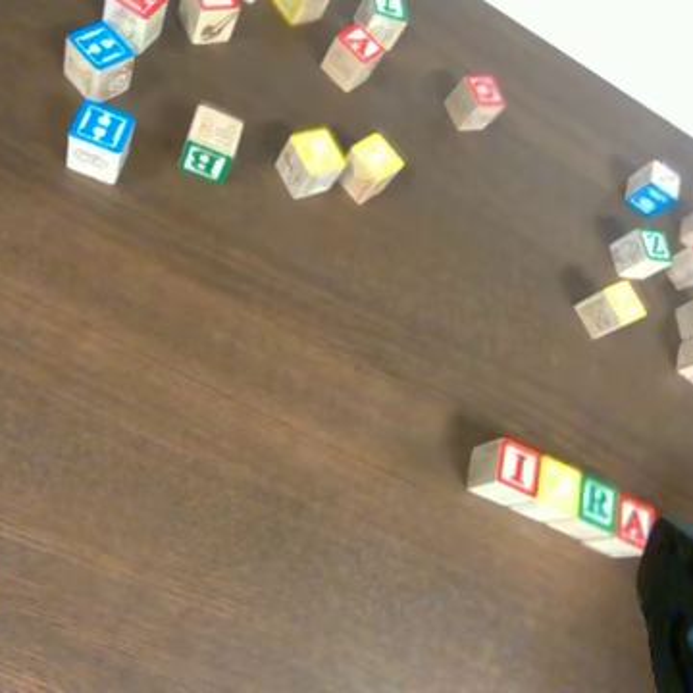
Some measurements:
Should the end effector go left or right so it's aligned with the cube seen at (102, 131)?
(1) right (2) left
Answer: 2
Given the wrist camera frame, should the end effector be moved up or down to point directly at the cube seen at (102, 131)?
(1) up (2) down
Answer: 1
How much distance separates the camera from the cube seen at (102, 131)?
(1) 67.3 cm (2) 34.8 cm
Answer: 2
